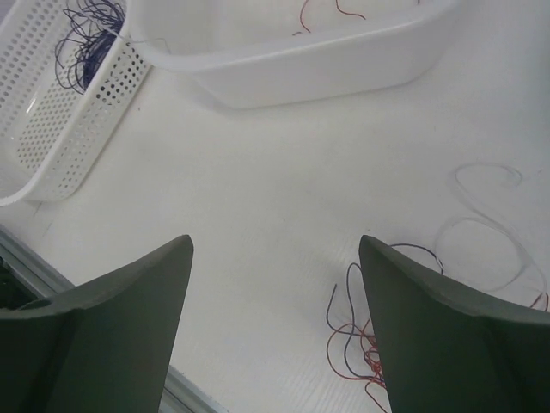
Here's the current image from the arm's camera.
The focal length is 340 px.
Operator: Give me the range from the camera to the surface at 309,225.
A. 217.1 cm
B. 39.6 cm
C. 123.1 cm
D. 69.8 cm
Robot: B. 39.6 cm
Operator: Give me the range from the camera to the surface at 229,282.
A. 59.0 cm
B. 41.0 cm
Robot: B. 41.0 cm
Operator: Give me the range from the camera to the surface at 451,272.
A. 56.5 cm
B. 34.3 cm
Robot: B. 34.3 cm
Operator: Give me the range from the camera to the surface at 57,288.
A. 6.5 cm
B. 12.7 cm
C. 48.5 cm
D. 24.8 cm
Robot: C. 48.5 cm
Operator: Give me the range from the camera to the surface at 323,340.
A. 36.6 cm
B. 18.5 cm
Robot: A. 36.6 cm
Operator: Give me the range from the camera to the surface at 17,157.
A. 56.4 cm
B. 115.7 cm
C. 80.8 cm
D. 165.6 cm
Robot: A. 56.4 cm
